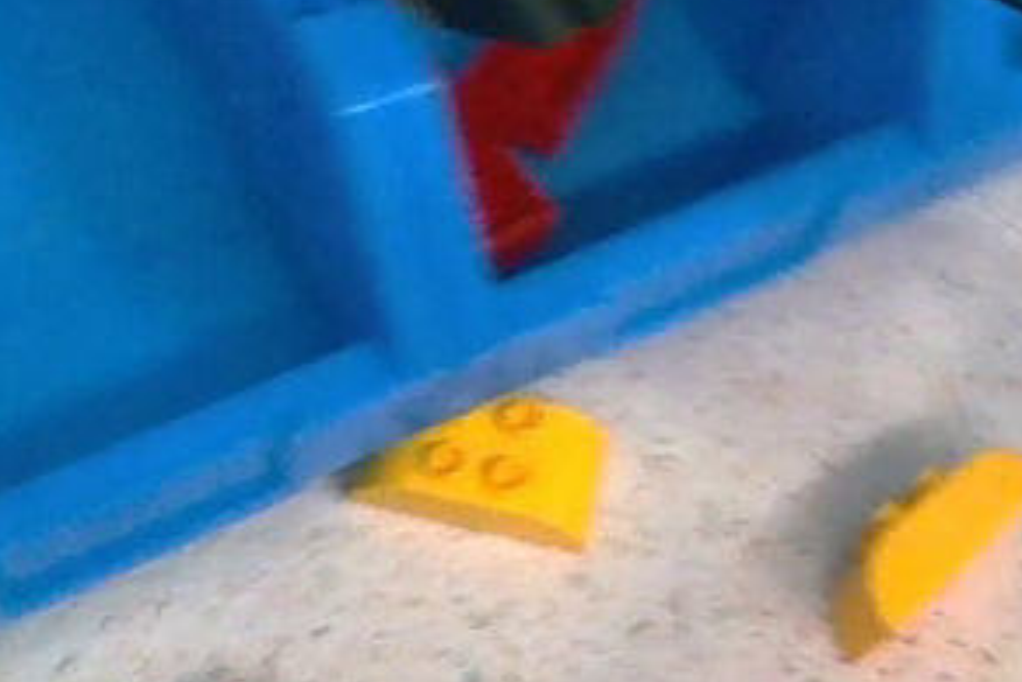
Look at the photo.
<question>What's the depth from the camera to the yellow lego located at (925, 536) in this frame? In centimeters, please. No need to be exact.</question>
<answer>33</answer>
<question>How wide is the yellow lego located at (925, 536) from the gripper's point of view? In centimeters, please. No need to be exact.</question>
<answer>2</answer>
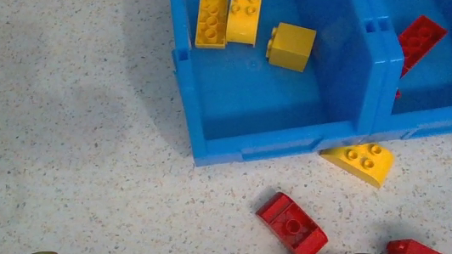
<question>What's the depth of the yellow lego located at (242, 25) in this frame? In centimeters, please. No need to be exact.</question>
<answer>34</answer>
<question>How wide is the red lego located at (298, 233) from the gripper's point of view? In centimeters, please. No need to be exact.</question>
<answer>3</answer>
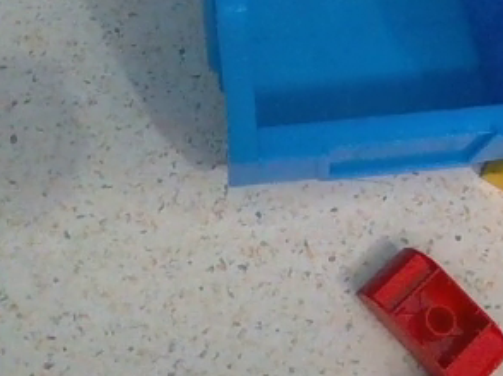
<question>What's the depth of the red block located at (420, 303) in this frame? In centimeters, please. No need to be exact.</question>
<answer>29</answer>
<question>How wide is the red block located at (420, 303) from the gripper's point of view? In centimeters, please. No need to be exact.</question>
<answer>3</answer>
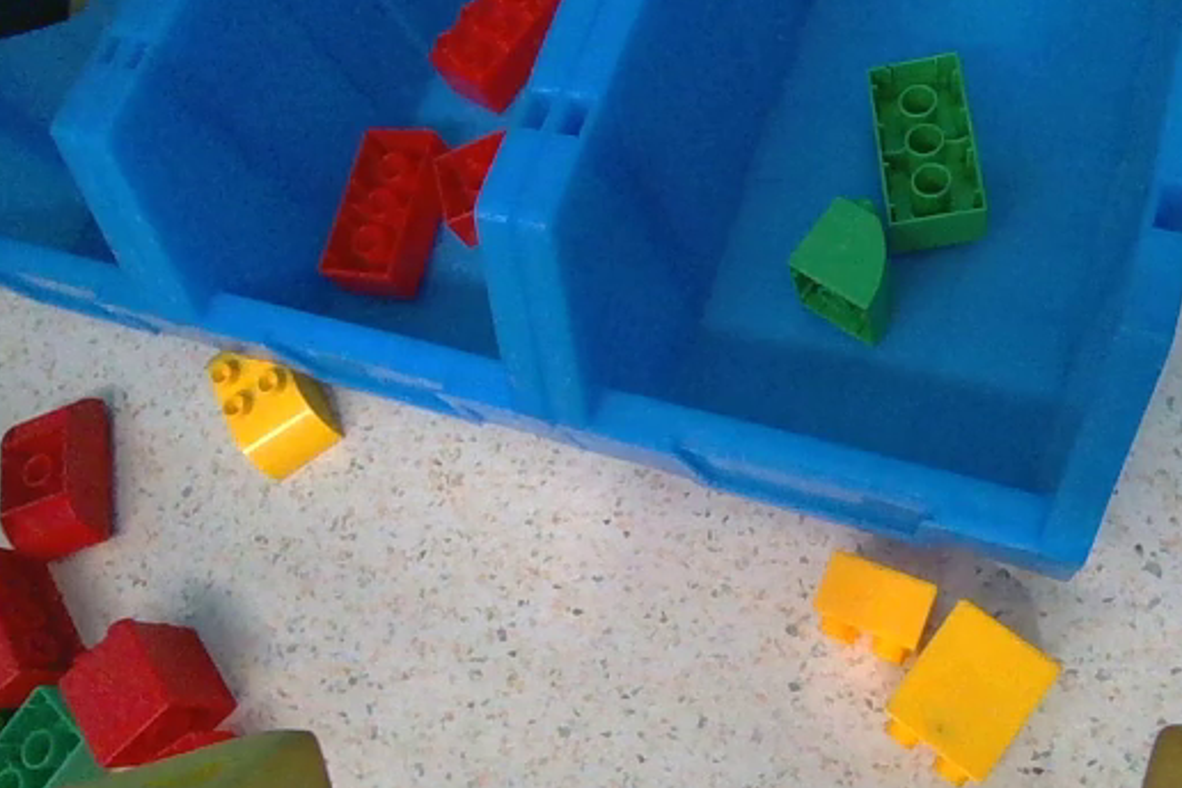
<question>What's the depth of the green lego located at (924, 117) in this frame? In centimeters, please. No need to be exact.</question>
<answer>30</answer>
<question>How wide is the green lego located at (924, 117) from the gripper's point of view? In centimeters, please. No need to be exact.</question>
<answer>3</answer>
